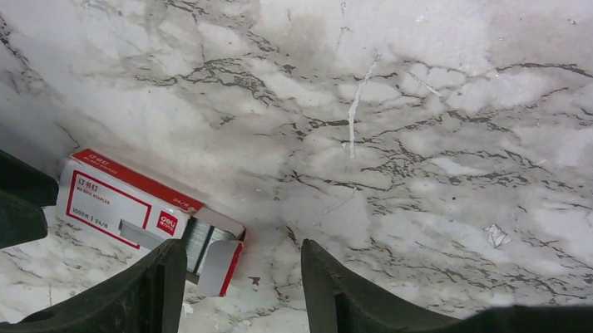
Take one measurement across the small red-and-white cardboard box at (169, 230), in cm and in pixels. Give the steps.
Physical size ~ 9.8 cm
Edges: (62, 173), (234, 266)
Size in pixels = sqrt((234 - 62)**2 + (266 - 173)**2) = 196 px
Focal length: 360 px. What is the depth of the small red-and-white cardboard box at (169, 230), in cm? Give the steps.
Depth = focal length * physical size / size in pixels = 360 * 9.8 / 196 = 18.0 cm
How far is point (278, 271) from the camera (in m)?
0.187
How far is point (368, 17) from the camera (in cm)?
14.2
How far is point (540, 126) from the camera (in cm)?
14.1
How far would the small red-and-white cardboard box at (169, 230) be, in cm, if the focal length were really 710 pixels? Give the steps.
Depth = focal length * physical size / size in pixels = 710 * 9.8 / 196 = 35.5 cm
